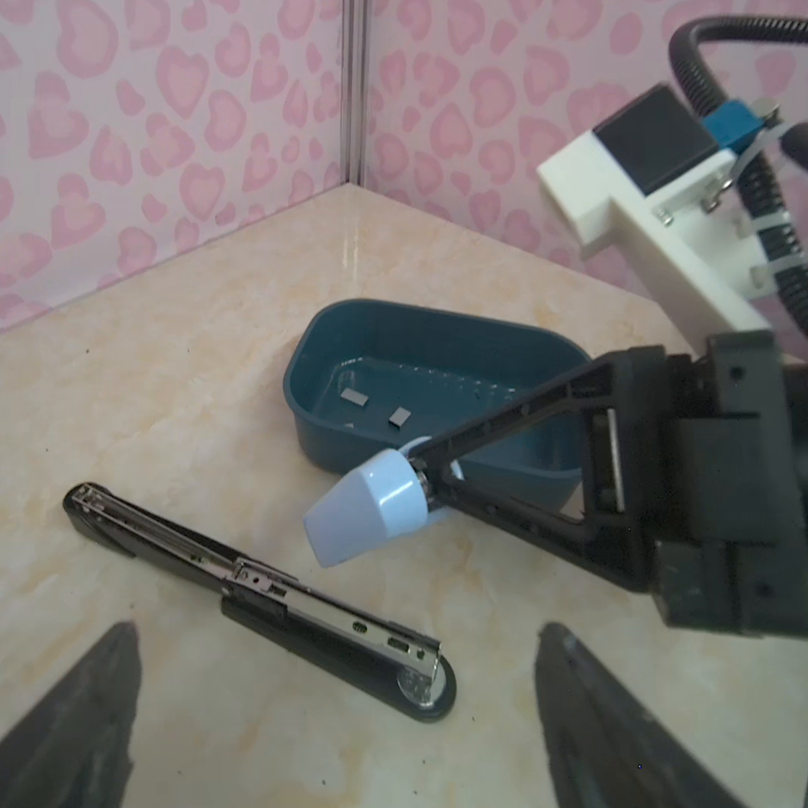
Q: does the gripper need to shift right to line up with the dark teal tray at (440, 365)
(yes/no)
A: yes
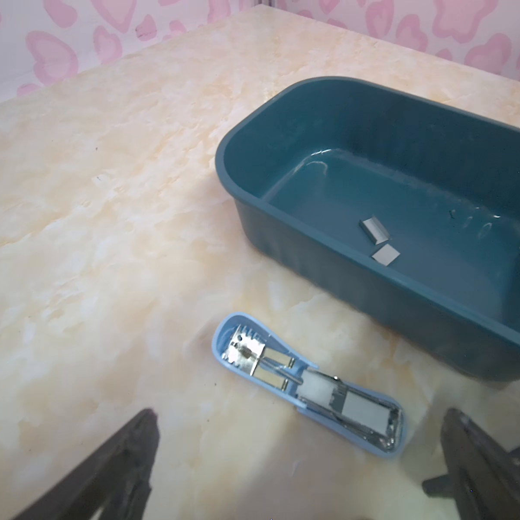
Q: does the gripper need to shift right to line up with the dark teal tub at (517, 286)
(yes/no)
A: yes
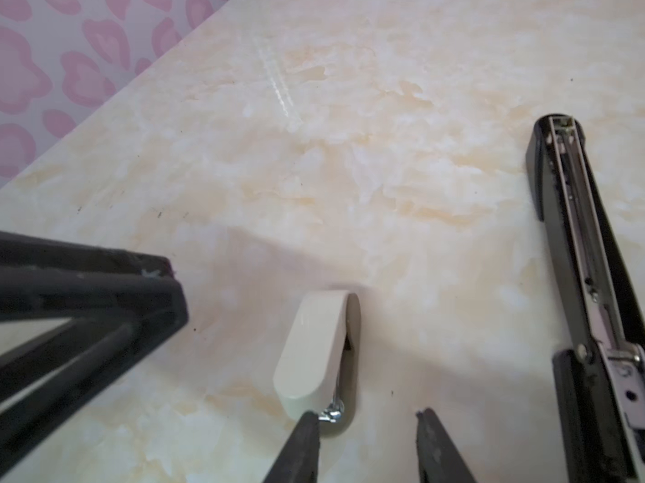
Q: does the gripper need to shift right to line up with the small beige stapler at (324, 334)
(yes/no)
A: no
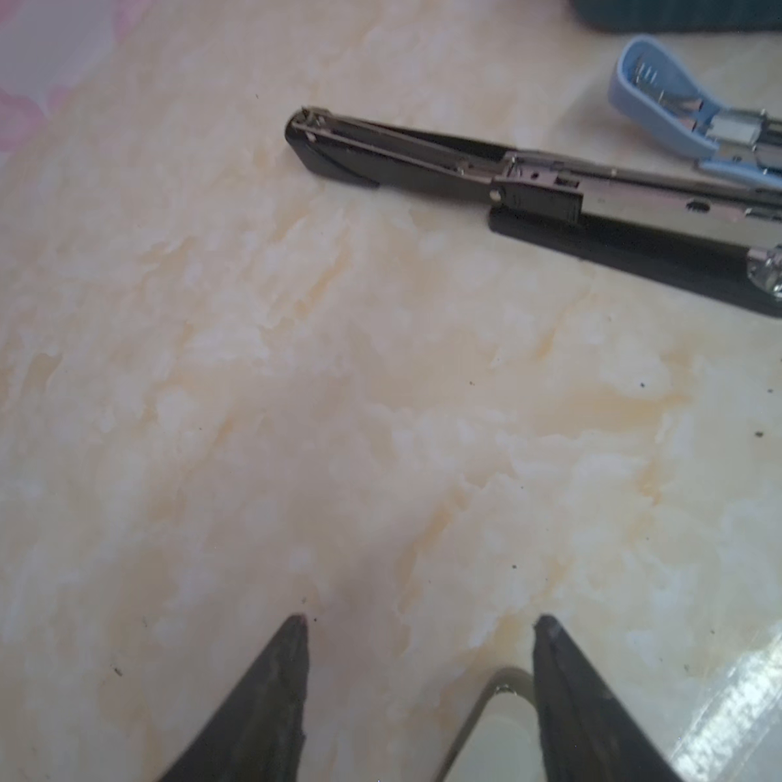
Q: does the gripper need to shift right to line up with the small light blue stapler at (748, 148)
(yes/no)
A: yes
